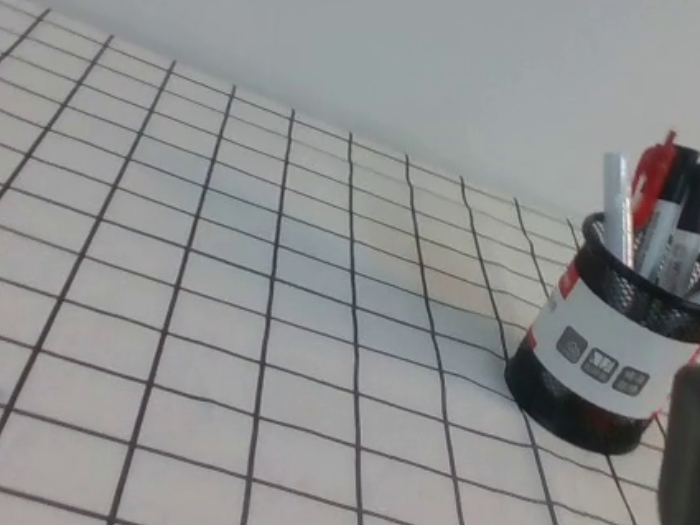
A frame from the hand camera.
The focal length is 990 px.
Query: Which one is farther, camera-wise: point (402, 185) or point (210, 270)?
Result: point (402, 185)
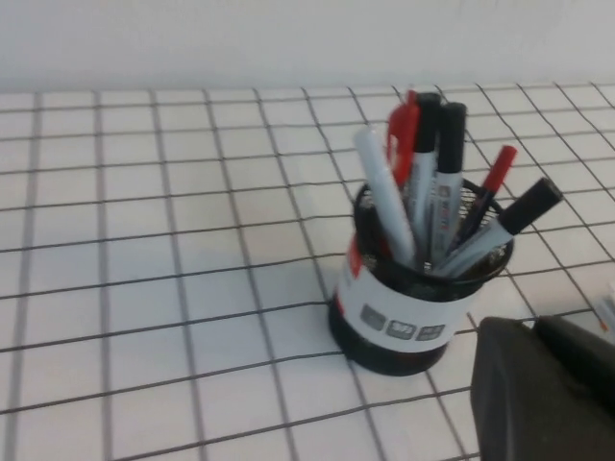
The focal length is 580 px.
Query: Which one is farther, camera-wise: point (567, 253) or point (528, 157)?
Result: point (528, 157)
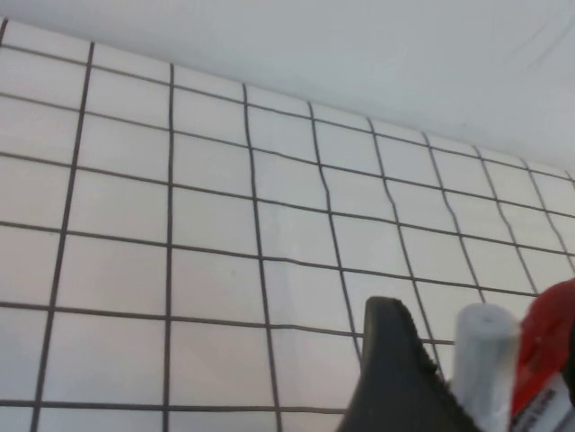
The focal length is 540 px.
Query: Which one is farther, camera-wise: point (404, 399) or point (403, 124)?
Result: point (403, 124)
